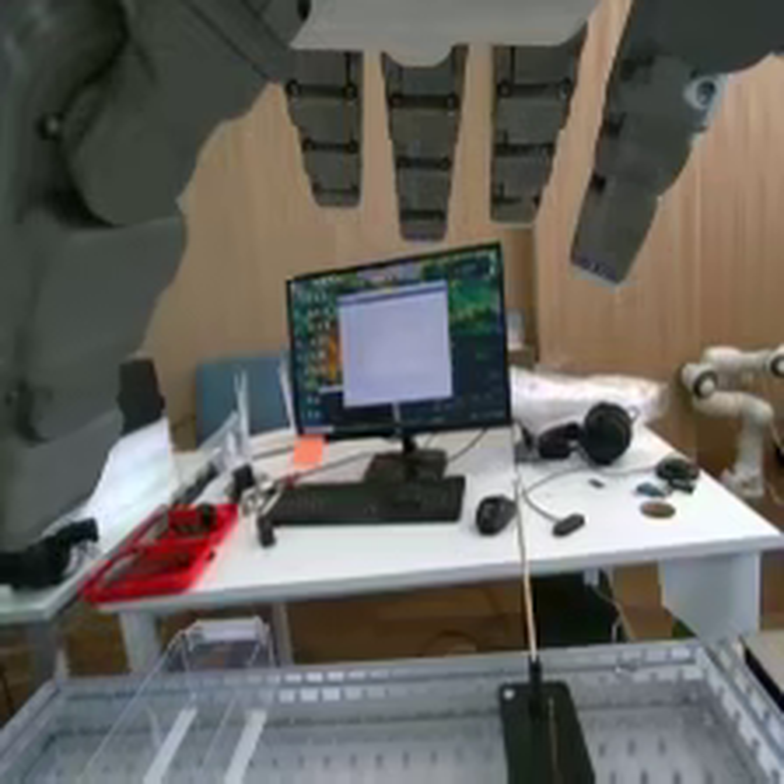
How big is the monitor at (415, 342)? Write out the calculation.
Real size ≈ 54.7 cm
Edge pixels: (290, 349), (507, 337)
Apparent size = √((507 - 290)² + (349 - 337)²) = 217 px
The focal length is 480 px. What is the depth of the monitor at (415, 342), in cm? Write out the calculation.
Depth = focal length × real size / apparent size = 480 × 54.7 / 217 = 121.0 cm
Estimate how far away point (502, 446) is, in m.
1.275
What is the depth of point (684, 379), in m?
2.514
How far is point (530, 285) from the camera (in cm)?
273.3
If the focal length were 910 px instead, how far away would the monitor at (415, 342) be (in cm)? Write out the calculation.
Depth = focal length × real size / apparent size = 910 × 54.7 / 217 = 229.4 cm
